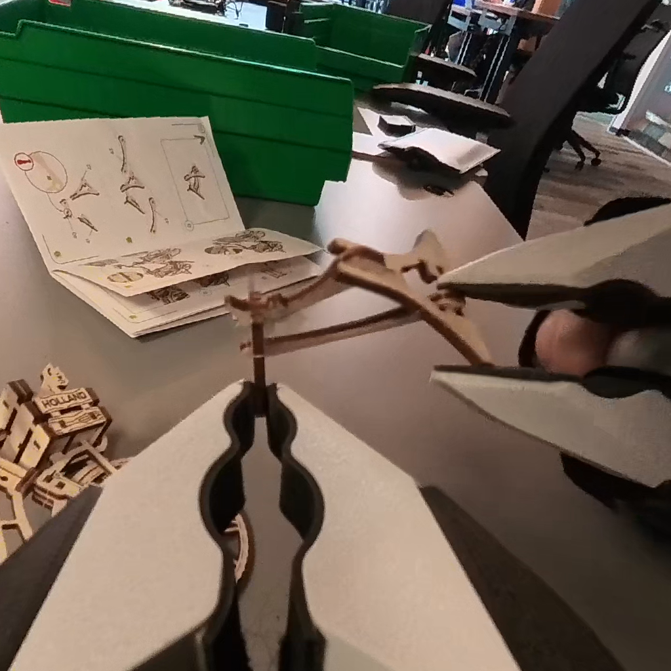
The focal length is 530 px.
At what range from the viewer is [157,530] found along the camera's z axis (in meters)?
0.078

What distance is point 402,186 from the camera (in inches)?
25.52

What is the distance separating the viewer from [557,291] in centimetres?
12.6

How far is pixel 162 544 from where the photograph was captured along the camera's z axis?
0.076 m

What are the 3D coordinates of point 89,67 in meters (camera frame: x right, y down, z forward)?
(-0.188, -0.194, 0.423)

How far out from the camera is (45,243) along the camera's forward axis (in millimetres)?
322

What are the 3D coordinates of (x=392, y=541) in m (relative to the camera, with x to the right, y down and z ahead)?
(0.009, 0.033, 0.081)

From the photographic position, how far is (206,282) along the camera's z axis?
13.34 inches

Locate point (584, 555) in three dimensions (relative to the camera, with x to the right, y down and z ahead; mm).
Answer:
(107, 97, 229)

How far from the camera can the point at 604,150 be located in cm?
535.8

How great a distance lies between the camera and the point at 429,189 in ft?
2.140

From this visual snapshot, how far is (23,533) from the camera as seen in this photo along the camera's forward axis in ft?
0.470
